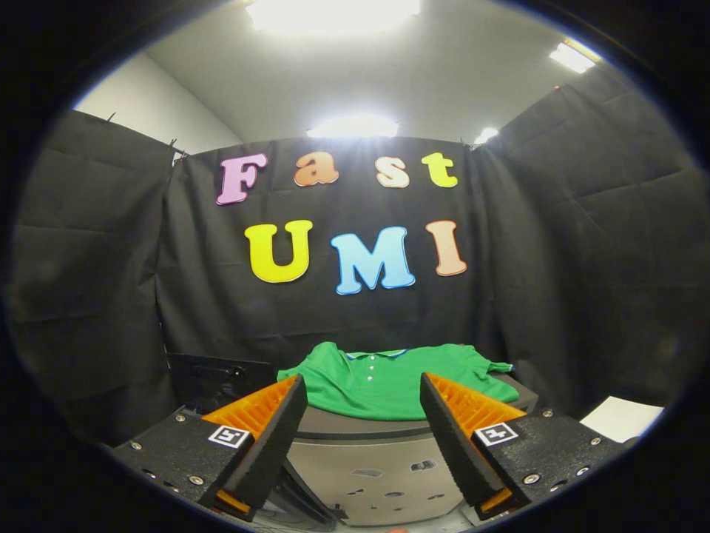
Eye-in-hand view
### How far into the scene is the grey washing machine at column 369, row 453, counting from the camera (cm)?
22.4

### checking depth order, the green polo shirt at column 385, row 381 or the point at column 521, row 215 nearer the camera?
green polo shirt at column 385, row 381

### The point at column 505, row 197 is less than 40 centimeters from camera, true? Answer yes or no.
no

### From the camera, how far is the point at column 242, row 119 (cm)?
190.1

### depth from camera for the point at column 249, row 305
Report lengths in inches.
39.4

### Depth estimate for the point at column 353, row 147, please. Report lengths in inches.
46.9

